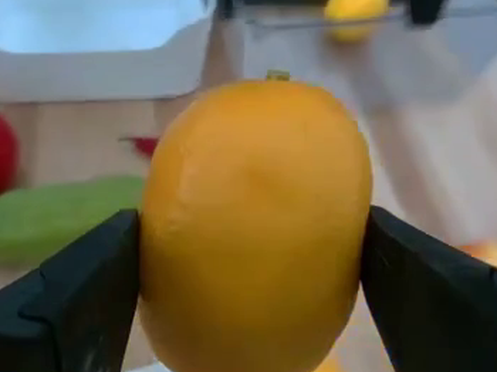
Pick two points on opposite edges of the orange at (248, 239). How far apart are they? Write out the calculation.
Physical size: about 4.7 cm
Edge pixels: (139, 239), (364, 239)
Apparent size = 364 - 139 = 225 px
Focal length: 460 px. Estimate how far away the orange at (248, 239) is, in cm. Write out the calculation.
Depth = focal length * physical size / apparent size = 460 * 4.7 / 225 = 9.6 cm
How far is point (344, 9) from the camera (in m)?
0.419
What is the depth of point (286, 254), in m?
0.090
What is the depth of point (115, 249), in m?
0.084
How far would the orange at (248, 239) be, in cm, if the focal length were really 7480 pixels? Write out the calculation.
Depth = focal length * physical size / apparent size = 7480 * 4.7 / 225 = 156.2 cm
